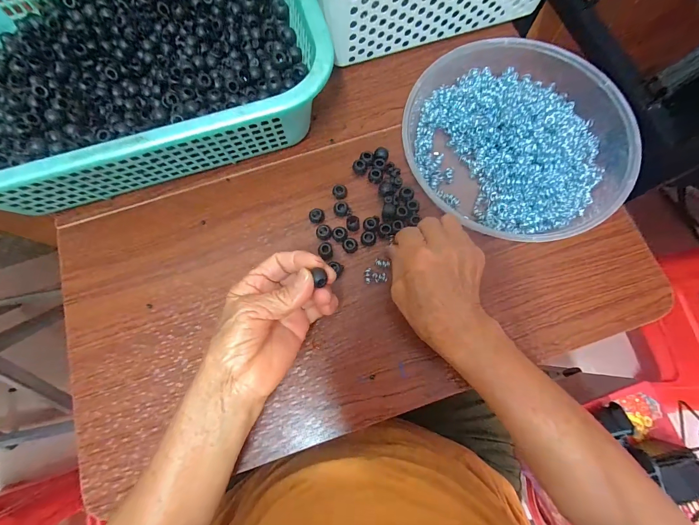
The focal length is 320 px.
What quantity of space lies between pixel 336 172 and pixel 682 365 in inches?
33.04

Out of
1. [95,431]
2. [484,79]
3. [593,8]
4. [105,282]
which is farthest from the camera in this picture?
[593,8]

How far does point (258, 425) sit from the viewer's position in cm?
28.6

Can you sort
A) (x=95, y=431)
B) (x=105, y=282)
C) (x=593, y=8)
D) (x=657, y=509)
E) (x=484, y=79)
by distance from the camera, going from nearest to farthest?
1. (x=657, y=509)
2. (x=95, y=431)
3. (x=105, y=282)
4. (x=484, y=79)
5. (x=593, y=8)

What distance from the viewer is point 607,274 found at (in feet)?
1.043

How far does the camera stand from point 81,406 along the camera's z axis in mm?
290

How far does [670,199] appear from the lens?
917 millimetres

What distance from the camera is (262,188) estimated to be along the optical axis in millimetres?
347

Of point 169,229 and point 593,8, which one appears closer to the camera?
point 169,229

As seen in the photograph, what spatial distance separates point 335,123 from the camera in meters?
0.364

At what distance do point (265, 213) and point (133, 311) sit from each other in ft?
0.529

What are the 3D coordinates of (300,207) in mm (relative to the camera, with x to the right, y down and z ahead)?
(-53, -59, 341)

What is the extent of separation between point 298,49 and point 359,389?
0.336 metres

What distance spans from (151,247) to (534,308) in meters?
0.390

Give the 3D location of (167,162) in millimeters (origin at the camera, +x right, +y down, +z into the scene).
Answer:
(-175, -96, 305)

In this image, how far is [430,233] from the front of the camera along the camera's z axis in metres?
0.269

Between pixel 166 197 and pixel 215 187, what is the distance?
0.050 meters

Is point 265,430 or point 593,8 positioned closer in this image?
point 265,430

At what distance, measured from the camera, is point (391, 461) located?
292 mm

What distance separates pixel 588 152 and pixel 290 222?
12.87 inches

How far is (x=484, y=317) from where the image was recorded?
253mm

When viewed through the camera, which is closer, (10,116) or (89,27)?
(10,116)

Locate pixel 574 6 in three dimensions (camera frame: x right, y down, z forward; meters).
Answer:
(0.316, -0.360, 0.444)
